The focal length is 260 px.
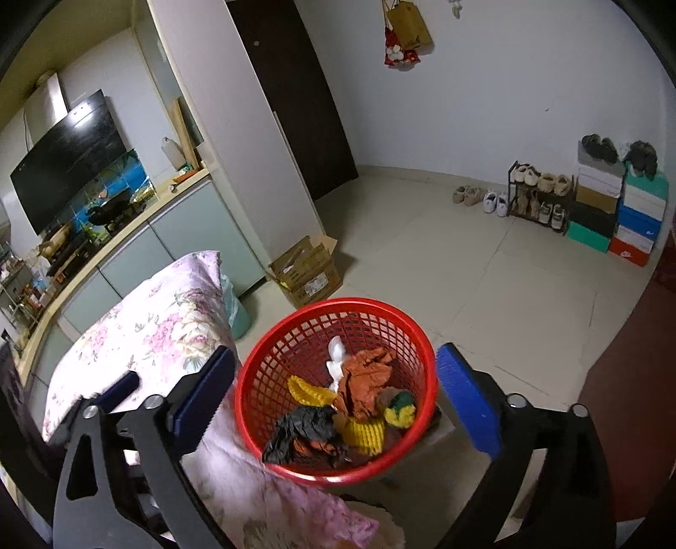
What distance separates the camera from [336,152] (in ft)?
7.192

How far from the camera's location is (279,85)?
1.623 metres

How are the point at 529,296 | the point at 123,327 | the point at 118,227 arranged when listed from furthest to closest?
the point at 118,227, the point at 529,296, the point at 123,327

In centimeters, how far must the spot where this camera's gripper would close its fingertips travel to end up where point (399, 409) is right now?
17.0

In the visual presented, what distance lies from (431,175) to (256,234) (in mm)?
1455

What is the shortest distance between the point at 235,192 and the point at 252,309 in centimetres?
68.5

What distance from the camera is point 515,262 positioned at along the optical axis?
3.431ft

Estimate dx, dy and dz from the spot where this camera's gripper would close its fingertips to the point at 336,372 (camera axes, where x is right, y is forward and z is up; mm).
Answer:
(-1, 204, -91)

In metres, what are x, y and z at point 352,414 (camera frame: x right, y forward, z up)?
(0.018, 0.252, -0.147)

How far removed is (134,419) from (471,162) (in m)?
1.960

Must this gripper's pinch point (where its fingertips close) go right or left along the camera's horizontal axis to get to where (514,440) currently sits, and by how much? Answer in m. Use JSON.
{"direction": "right", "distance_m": 0.048}

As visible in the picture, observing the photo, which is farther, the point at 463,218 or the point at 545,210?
the point at 463,218

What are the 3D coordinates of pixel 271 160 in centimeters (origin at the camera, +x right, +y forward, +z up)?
(-28.1, 102.0, 50.5)

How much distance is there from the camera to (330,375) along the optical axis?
34.5cm

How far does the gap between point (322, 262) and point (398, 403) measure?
0.970 metres

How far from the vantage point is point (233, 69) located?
0.737m

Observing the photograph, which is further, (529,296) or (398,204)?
(398,204)

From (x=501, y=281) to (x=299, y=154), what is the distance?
1788 millimetres

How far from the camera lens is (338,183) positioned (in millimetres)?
2346

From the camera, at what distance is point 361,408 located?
0.820ft

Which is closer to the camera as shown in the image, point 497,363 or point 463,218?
point 497,363

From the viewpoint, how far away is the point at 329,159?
218.4 centimetres

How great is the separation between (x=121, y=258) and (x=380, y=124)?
2039 mm

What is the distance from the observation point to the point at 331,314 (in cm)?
31.1

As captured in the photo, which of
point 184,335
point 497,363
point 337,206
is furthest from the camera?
point 337,206

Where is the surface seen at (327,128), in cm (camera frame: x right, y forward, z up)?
(-7.9, 204.0, 131.8)

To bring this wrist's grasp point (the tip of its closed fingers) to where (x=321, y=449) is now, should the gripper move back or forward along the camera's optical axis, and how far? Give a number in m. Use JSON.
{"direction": "forward", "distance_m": 0.076}
